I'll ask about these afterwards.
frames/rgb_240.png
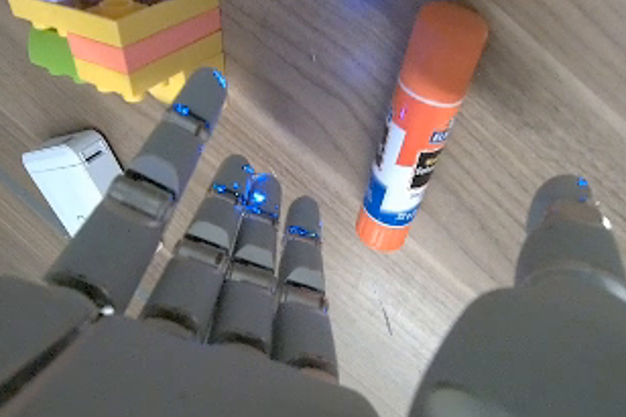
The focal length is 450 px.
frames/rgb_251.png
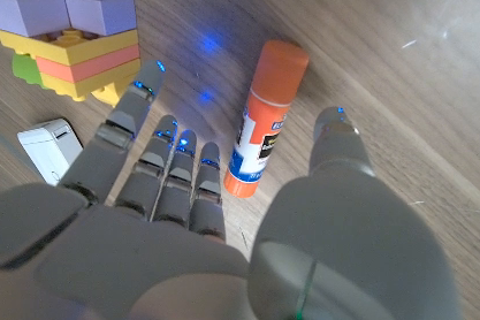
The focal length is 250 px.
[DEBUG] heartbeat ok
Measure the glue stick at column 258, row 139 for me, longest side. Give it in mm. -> roughly 104 mm
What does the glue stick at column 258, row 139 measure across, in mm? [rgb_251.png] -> roughly 26 mm
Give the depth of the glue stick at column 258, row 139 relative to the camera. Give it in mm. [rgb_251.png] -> roughly 166 mm
